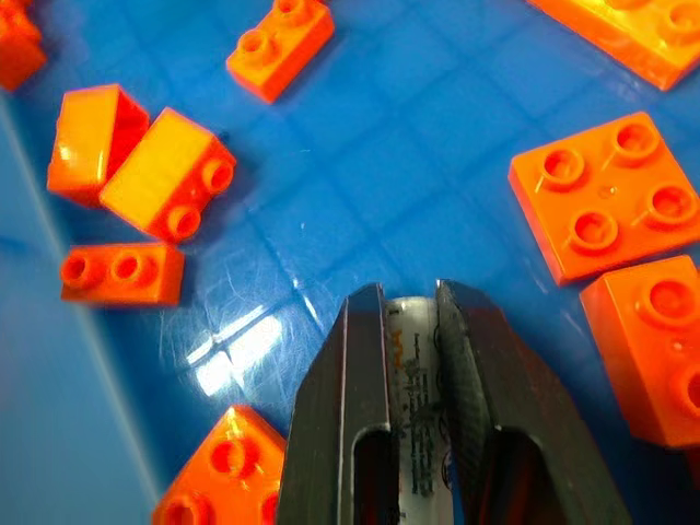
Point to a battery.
(420, 416)
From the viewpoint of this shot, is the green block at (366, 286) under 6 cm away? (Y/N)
There isn't a green block in this view.
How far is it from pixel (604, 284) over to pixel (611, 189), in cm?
I get 2.6 cm.
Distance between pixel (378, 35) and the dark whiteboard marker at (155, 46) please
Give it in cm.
I can't spot any dark whiteboard marker.
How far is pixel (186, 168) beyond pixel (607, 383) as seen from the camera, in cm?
It's 2.2 cm farther away.
